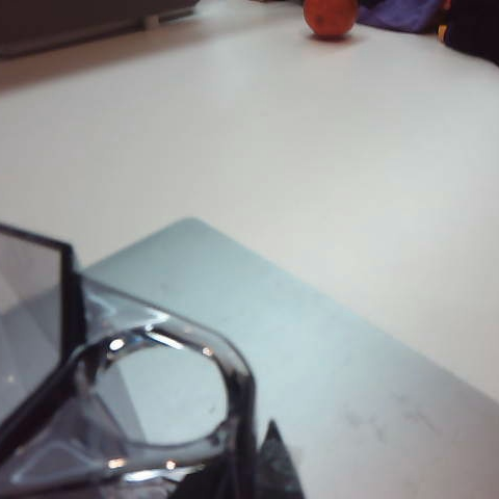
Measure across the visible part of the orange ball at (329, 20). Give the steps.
True size ≈ 7.1 cm
Edge pixels: (305, 20), (355, 20)
Apparent size = 355 - 305 = 50 px
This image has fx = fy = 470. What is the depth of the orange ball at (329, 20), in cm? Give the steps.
Depth = focal length * true size / apparent size = 470 * 7.1 / 50 = 66.7 cm
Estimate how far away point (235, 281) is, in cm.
24.8
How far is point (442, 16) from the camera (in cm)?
71.9
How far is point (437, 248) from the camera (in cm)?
30.9
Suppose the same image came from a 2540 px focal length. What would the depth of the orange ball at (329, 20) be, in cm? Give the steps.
Depth = focal length * true size / apparent size = 2540 * 7.1 / 50 = 360.7 cm
